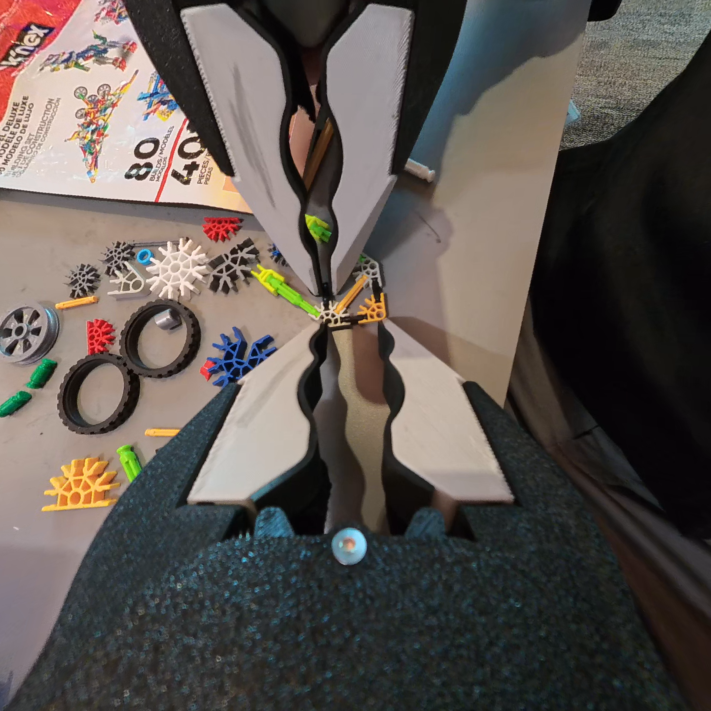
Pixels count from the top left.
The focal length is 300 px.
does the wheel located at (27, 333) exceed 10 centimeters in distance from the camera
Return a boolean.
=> true
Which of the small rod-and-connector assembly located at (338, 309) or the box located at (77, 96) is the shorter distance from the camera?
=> the small rod-and-connector assembly
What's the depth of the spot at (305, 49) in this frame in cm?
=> 10.7 centimeters
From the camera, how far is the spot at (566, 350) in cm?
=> 21.5 centimeters
